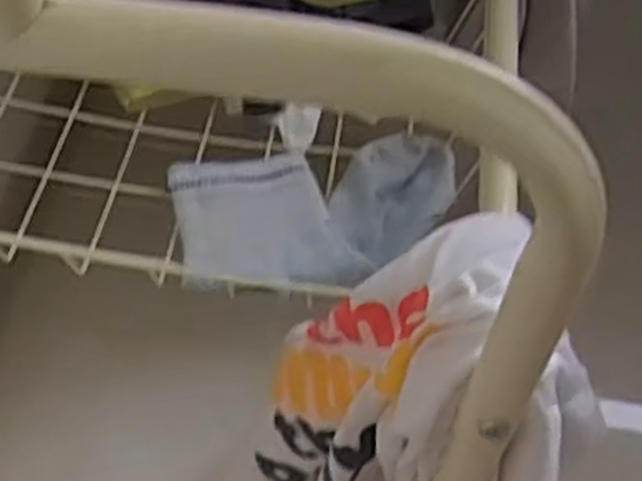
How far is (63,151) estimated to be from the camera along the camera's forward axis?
0.544 metres

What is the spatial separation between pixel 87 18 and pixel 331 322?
0.669 feet

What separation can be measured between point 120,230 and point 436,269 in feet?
0.613

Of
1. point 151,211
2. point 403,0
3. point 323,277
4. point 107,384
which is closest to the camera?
point 323,277

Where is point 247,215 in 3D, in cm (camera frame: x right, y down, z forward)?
(-3.8, -1.3, 50.2)

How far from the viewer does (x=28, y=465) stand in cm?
66.5

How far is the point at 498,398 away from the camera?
36.1cm

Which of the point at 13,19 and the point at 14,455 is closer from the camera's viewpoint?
the point at 13,19

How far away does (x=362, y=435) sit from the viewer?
17.73 inches

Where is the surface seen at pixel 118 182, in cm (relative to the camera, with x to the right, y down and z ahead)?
(-11.3, -3.2, 53.2)

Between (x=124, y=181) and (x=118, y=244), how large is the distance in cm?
5.2

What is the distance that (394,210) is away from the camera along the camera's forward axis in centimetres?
51.7

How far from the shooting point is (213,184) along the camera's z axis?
0.519 m

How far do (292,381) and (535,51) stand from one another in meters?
0.278

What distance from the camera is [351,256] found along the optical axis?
47.4 centimetres

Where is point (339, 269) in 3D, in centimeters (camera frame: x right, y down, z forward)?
(0.9, 1.4, 47.0)

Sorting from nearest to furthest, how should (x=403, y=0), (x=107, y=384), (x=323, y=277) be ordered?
1. (x=323, y=277)
2. (x=403, y=0)
3. (x=107, y=384)

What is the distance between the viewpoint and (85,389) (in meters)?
0.701

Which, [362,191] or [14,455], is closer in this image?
[362,191]

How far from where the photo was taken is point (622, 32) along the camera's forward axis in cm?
154.0

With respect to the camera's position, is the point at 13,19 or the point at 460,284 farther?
the point at 460,284

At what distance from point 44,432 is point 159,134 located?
0.255 m
